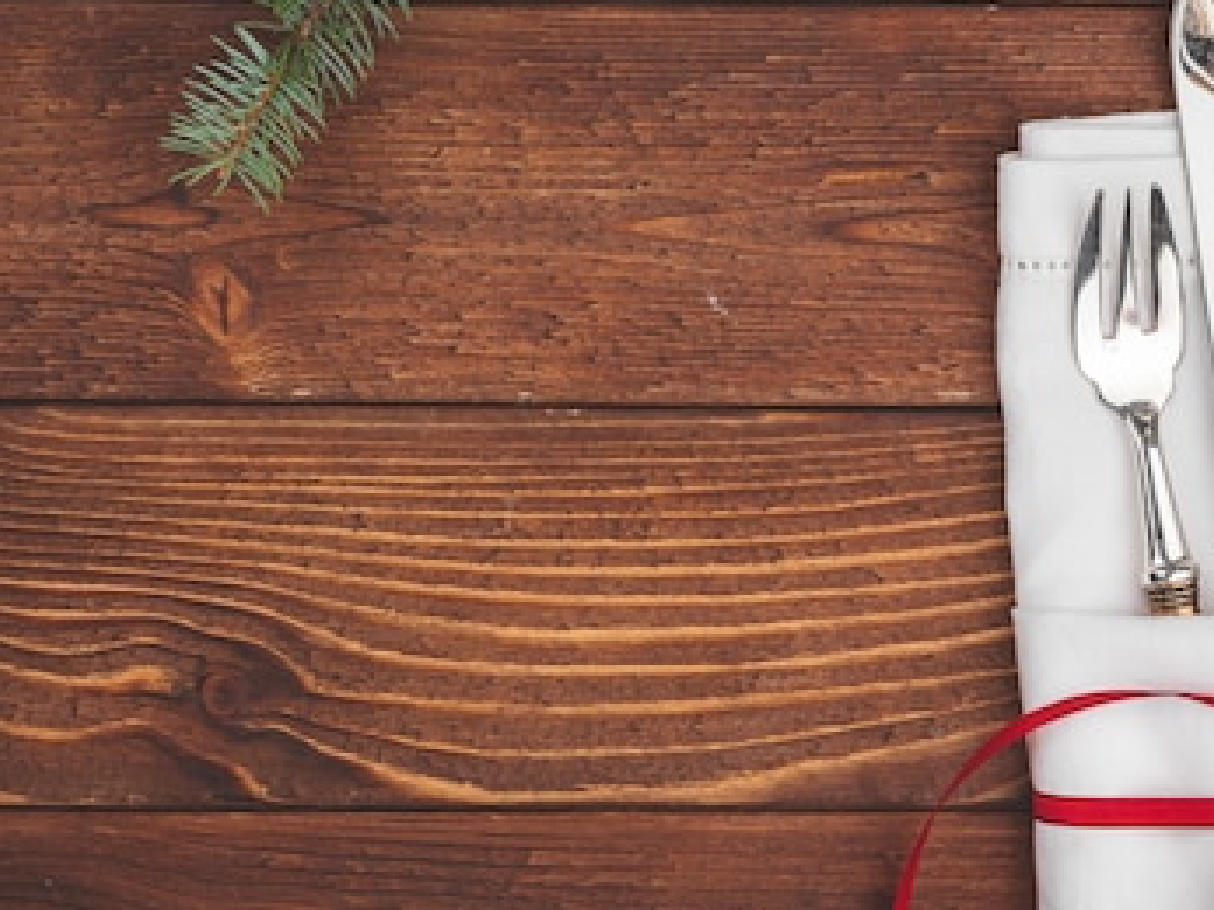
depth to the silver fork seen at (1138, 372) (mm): 717
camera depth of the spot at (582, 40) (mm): 737
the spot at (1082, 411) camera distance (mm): 724
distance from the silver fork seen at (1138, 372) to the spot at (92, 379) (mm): 270
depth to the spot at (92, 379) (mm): 734
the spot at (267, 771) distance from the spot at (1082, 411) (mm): 231
